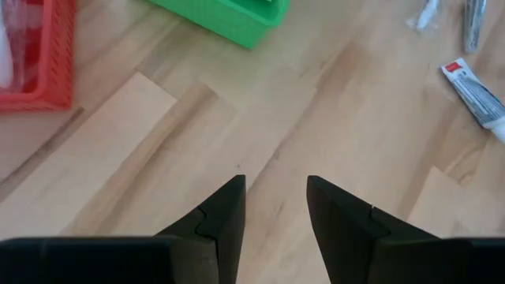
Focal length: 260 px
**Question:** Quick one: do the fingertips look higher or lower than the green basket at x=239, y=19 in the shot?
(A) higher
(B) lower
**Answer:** (B)

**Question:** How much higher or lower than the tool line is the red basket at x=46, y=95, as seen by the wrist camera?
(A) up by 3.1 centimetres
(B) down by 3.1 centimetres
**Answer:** (A)

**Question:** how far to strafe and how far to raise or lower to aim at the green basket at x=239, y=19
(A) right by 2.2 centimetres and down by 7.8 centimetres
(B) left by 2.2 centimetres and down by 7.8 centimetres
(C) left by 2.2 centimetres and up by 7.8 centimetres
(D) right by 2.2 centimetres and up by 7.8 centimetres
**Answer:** (C)

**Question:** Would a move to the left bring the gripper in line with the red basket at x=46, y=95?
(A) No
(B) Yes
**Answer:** (B)

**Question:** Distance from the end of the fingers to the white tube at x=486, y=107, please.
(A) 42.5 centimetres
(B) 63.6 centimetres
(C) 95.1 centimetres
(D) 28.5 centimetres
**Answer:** (D)

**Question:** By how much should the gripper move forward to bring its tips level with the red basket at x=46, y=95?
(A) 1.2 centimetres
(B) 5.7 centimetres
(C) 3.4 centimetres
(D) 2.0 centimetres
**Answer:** (B)

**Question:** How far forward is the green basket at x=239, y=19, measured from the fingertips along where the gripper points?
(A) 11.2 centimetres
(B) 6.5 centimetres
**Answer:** (A)

